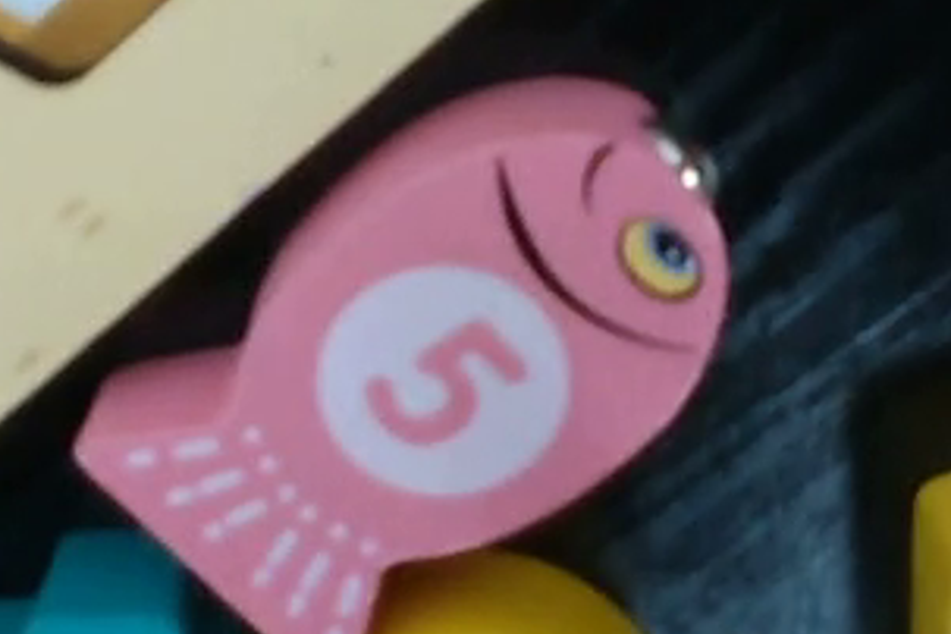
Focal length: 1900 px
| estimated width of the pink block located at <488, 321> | 2cm |
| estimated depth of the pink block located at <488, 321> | 11cm |
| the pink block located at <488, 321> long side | 4cm |
